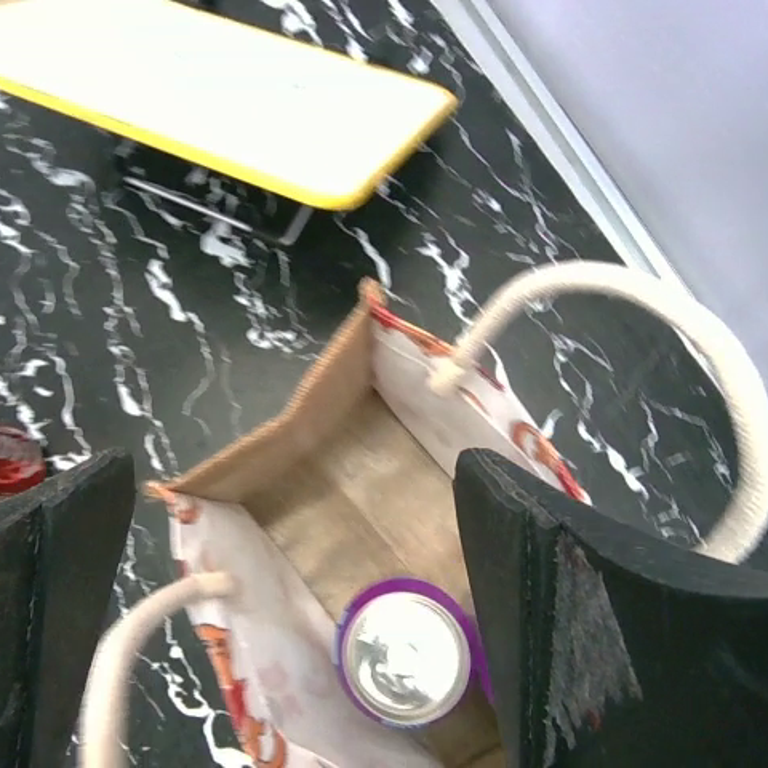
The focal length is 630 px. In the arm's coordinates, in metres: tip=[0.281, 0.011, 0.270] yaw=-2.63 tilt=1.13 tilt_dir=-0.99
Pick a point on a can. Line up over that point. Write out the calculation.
Can: at (408, 648)
Spot straight below the gripper: (361, 515)
Offset right in the picture ≈ 0.026 m
Offset up in the picture ≈ -0.062 m
Picture right, in the arm's axes = (cos(yaw), sin(yaw)) = (cos(-2.63), sin(-2.63)) = (-0.872, -0.490)
Picture up, in the arm's axes = (-sin(yaw), cos(yaw)) = (0.490, -0.872)
Move = offset right * picture right + offset up * picture up = 0.026 * (-0.872, -0.490) + (-0.062) * (0.490, -0.872) = (-0.053, 0.041) m
New position = tip + move = (0.281, 0.011) + (-0.053, 0.041) = (0.228, 0.052) m
Distance to move = sqrt((-0.053)^2 + 0.041^2) = 0.067 m
Already lined up (within 0.02 m)? 0.067 >= 0.02, so no
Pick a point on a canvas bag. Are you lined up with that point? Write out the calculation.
Canvas bag: at (330, 503)
Spot straight below the gripper: (361, 515)
Offset right in the picture ≈ -0.020 m
Offset up in the picture ≈ 0.008 m
Picture right, in the arm's axes = (cos(yaw), sin(yaw)) = (cos(-2.63), sin(-2.63)) = (-0.872, -0.490)
Picture up, in the arm's axes = (-sin(yaw), cos(yaw)) = (0.490, -0.872)
Move = offset right * picture right + offset up * picture up = -0.020 * (-0.872, -0.490) + 0.008 * (0.490, -0.872) = (0.021, 0.003) m
New position = tip + move = (0.281, 0.011) + (0.021, 0.003) = (0.302, 0.014) m
Distance to move = sqrt(0.021^2 + 0.003^2) = 0.021 m
Lined up (within 0.02 m)? 0.021 >= 0.02, so no
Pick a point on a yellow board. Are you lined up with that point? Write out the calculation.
Yellow board: at (280, 112)
Spot straight below the gripper: (361, 515)
Offset right in the picture ≈ -0.036 m
Offset up in the picture ≈ 0.220 m
Picture right, in the arm's axes = (cos(yaw), sin(yaw)) = (cos(-2.63), sin(-2.63)) = (-0.872, -0.490)
Picture up, in the arm's axes = (-sin(yaw), cos(yaw)) = (0.490, -0.872)
Move = offset right * picture right + offset up * picture up = -0.036 * (-0.872, -0.490) + 0.220 * (0.490, -0.872) = (0.139, -0.174) m
New position = tip + move = (0.281, 0.011) + (0.139, -0.174) = (0.420, -0.163) m
Distance to move = sqrt(0.139^2 + (-0.174)^2) = 0.223 m
Lined up (within 0.02 m)? 0.223 >= 0.02, so no
